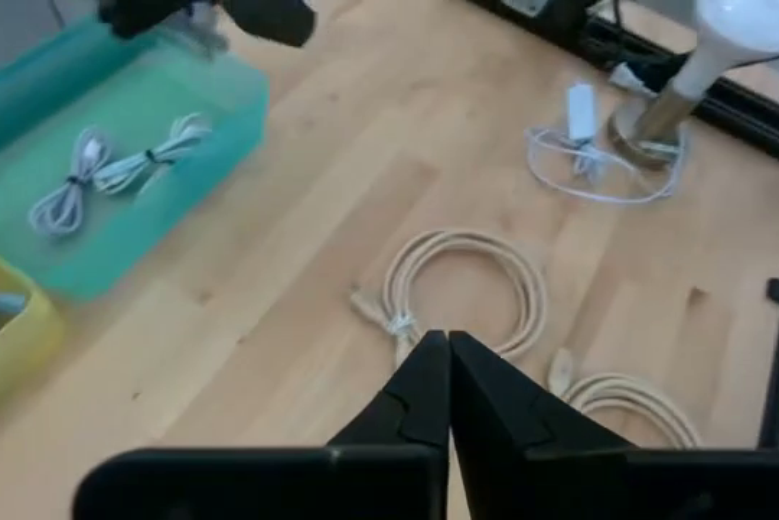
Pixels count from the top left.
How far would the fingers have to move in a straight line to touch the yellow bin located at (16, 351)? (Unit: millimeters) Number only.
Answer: 349
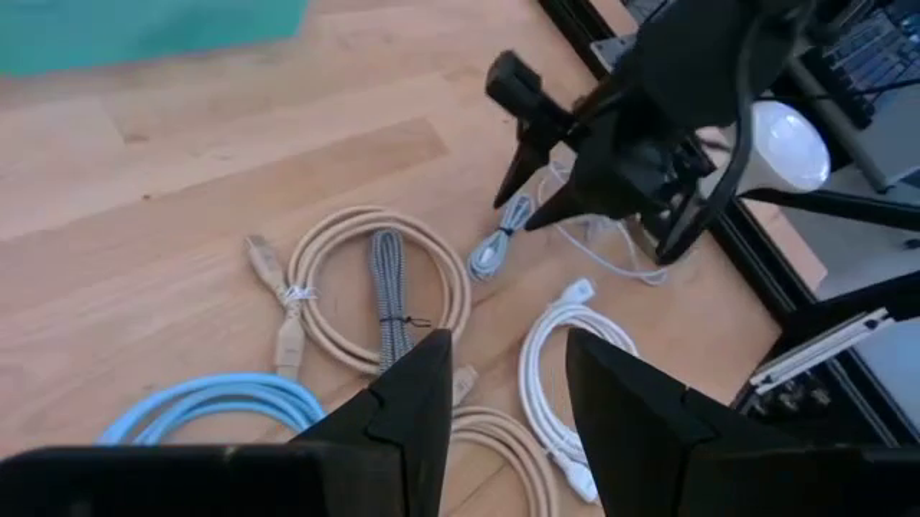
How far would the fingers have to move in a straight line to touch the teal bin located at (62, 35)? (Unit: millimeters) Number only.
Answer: 394
